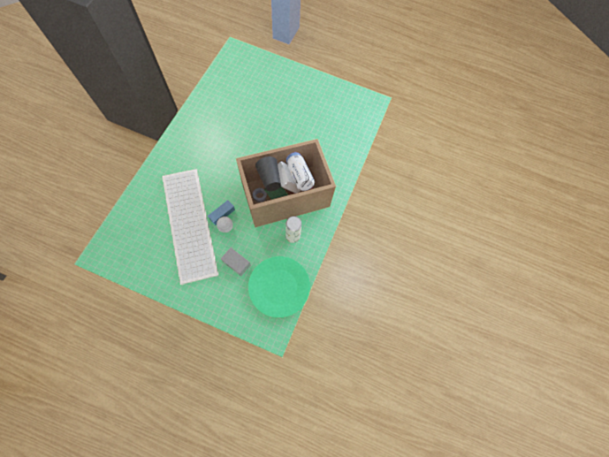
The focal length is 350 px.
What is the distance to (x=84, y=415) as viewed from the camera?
1.82m

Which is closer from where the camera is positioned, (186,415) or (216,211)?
(216,211)

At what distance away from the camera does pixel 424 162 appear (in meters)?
2.48

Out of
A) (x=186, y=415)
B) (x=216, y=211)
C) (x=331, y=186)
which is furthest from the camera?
(x=186, y=415)

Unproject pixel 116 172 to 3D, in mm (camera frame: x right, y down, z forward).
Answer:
(-1241, -368, 2327)

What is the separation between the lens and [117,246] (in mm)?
1258

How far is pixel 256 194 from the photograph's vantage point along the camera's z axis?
4.447 feet

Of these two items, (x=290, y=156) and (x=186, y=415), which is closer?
(x=290, y=156)

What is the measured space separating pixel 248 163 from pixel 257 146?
21.3cm

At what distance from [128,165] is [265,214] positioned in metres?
1.57

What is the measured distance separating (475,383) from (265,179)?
1717 mm

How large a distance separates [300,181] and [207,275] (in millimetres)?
461

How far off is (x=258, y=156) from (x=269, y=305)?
0.52 meters

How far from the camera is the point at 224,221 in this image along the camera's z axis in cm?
125.2

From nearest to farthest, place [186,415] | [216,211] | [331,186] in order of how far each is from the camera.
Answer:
[331,186], [216,211], [186,415]

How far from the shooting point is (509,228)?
233.6cm

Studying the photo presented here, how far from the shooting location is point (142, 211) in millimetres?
1309

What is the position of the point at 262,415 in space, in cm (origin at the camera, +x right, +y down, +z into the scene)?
(-22.9, 100.3, 186.4)

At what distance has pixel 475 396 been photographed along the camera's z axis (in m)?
1.95

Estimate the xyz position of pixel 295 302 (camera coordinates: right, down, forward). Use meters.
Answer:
(-0.031, 0.257, 1.209)

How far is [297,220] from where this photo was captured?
1.19 m

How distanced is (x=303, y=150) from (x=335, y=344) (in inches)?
47.87
